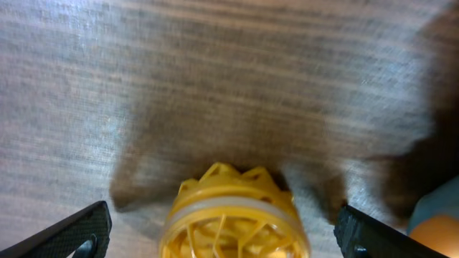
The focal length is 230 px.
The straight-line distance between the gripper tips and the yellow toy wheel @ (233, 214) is 30 millimeters.
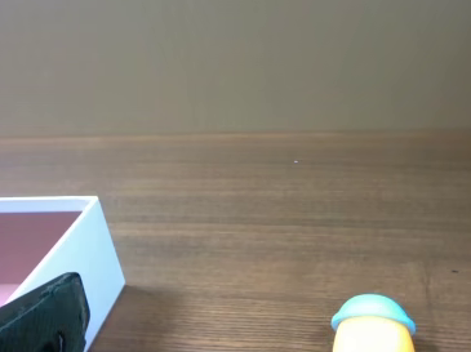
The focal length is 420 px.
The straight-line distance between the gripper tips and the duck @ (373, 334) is 190 millimeters.
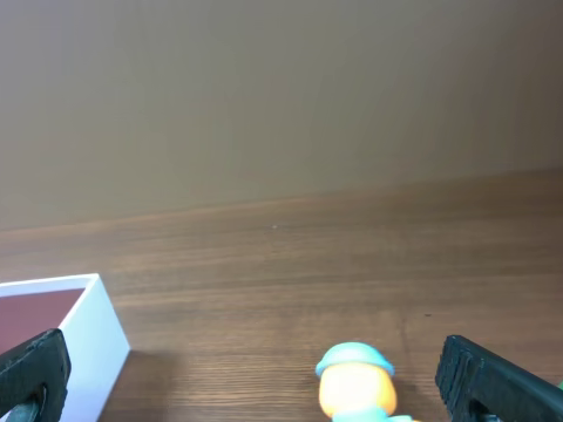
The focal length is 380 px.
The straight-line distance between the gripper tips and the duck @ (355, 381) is 190 millimeters.
